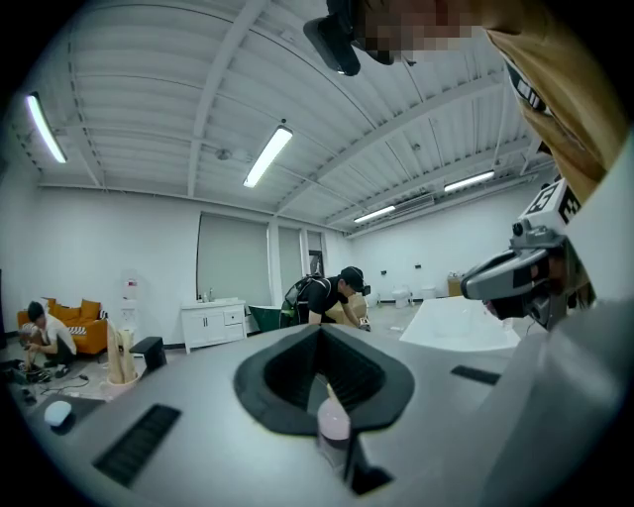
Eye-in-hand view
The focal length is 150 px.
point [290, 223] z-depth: 3.9 m
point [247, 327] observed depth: 2.5 m
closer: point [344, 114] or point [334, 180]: point [344, 114]
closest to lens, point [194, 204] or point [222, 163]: point [222, 163]
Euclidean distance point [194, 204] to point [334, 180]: 2.8 m
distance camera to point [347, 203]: 3.9 m
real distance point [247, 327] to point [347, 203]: 3.7 m
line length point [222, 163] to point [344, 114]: 1.9 m
